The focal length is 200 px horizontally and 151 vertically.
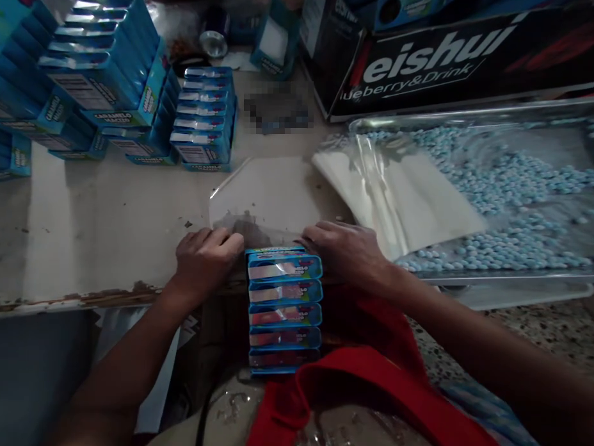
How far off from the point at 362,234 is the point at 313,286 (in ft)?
0.340

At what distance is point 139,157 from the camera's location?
0.324 metres

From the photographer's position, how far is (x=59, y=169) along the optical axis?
12.32 inches

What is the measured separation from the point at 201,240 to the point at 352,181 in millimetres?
300

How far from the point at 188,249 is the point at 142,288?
6.80 inches

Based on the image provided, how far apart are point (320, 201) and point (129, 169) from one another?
1.266 ft

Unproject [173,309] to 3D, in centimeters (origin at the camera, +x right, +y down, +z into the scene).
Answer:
(-16.1, 15.3, 24.1)

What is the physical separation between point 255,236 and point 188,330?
53.7 centimetres

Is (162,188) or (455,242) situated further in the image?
(455,242)

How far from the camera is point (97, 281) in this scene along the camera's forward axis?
28.8 cm

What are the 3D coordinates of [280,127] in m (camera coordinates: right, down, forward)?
(-0.035, -0.251, 0.415)

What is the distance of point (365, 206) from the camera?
400 millimetres

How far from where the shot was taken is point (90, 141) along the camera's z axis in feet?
1.007

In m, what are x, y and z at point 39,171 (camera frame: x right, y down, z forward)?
(-0.515, -0.138, 0.306)

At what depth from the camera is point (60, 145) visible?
0.287m

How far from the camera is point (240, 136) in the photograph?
40.9cm

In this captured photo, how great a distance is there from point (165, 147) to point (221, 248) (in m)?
0.264

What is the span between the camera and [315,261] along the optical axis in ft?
0.793

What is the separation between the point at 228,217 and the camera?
1.158 feet
